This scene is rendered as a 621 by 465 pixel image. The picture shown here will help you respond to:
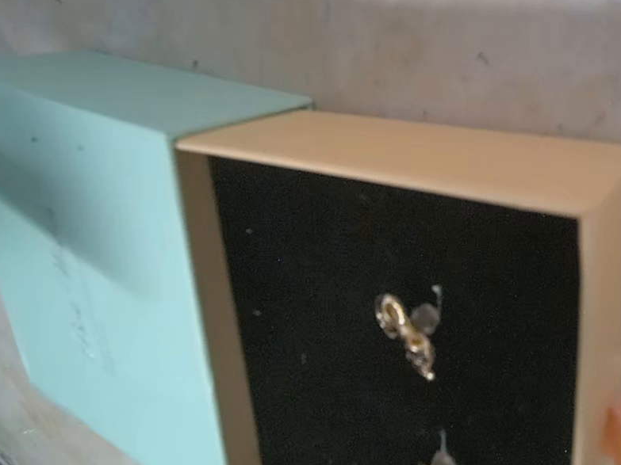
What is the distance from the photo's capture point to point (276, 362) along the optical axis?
0.125 m

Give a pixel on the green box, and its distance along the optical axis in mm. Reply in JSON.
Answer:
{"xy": [88, 226], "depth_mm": 134}

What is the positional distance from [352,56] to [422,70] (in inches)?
0.70

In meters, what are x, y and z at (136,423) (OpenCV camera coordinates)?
(-0.039, 0.043, 0.155)

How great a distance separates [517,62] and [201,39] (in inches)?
3.40

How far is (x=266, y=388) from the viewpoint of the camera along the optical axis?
0.131 metres

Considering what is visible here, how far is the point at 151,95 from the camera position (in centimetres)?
13.0

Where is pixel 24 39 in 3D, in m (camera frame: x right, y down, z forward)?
(-0.089, -0.060, 0.210)

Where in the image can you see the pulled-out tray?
(410, 153)

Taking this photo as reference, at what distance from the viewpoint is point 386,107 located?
4.39 inches

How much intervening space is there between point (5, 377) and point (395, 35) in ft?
1.116

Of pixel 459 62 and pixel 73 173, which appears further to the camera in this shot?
pixel 73 173

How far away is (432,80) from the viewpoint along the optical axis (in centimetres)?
10.1

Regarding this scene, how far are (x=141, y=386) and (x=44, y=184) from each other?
4.7cm

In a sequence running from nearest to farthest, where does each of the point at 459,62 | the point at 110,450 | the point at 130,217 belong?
1. the point at 459,62
2. the point at 130,217
3. the point at 110,450

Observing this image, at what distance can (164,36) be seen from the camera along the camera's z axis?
156 mm

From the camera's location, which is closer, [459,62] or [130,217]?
[459,62]

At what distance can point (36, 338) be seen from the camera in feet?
0.587

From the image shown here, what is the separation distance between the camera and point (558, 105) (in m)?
0.084
